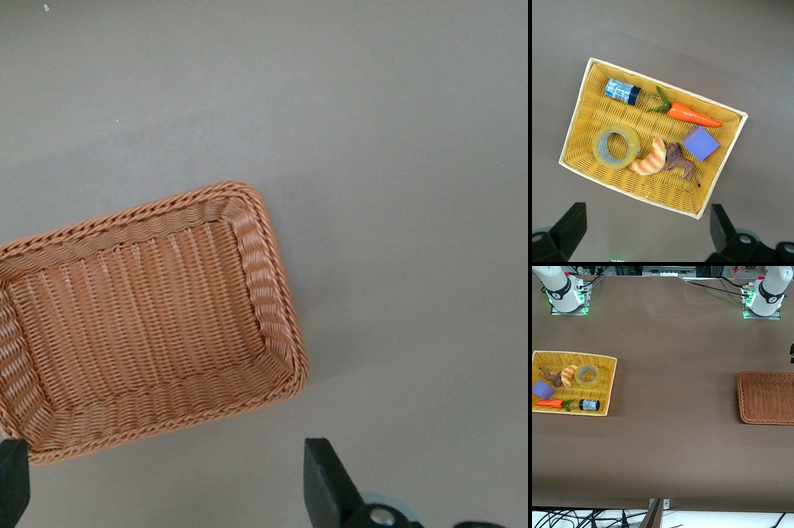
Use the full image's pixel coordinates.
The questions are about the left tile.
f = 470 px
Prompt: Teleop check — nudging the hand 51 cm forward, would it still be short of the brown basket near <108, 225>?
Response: No.

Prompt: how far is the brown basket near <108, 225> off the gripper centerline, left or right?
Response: Compared with the fingertips, the brown basket near <108, 225> sits off to the side by 8.2 cm to the left.

